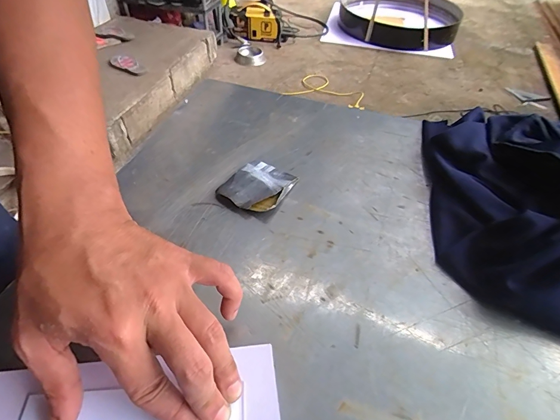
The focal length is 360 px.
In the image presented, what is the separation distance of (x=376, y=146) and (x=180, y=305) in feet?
1.013

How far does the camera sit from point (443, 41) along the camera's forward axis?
2478 mm

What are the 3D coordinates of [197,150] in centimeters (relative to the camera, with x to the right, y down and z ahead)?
(-9.4, -6.9, 41.2)

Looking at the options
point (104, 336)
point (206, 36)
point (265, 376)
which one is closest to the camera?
point (104, 336)

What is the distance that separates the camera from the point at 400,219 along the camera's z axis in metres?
0.349

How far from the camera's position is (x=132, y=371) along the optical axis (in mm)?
197

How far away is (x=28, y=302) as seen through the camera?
0.198m

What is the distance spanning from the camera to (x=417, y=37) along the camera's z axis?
2.176 metres

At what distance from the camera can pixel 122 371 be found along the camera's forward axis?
19.5cm

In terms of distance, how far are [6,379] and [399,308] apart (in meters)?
0.281

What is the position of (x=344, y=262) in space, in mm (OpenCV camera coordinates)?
(55, 45, 311)

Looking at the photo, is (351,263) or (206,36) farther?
(206,36)

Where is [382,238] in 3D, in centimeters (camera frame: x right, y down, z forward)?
(9.5, 2.6, 33.2)

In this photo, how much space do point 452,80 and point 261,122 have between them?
206.8cm

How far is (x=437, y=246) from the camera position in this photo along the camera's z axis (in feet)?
1.076

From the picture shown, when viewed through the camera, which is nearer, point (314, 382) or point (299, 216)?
point (314, 382)

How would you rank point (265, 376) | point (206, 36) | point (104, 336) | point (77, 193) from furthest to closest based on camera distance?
point (206, 36) > point (265, 376) > point (77, 193) > point (104, 336)

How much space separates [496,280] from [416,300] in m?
0.063

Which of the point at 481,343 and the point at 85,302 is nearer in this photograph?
the point at 85,302

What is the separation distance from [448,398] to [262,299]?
0.477 feet

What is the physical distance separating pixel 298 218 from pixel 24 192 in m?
0.216

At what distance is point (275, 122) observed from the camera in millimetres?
449

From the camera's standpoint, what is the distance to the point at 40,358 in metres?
0.202
